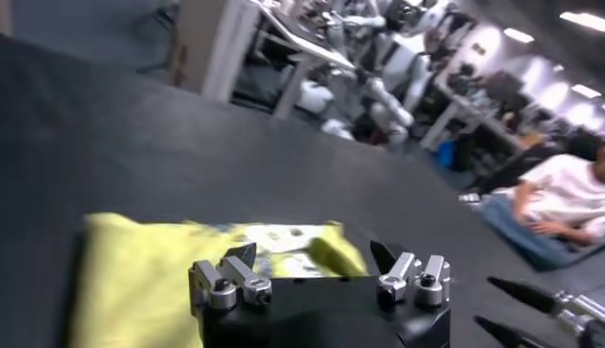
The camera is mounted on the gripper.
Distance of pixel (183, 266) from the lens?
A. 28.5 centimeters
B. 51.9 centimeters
A. 28.5 centimeters
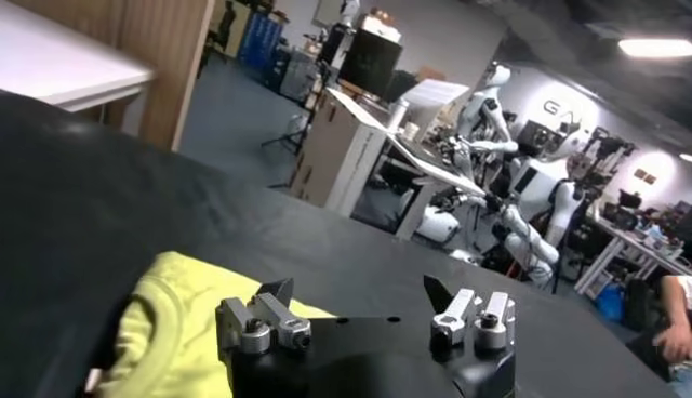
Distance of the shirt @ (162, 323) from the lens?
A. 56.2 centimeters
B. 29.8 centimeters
B. 29.8 centimeters
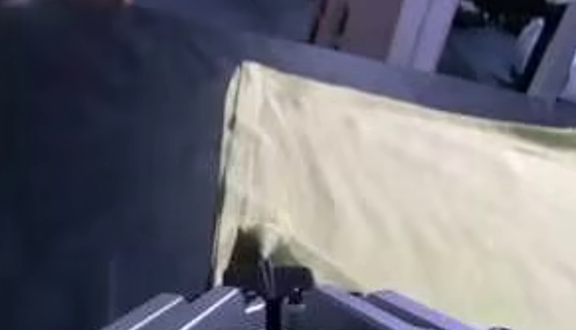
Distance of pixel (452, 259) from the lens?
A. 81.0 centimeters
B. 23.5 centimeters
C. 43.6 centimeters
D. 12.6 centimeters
C. 43.6 centimeters
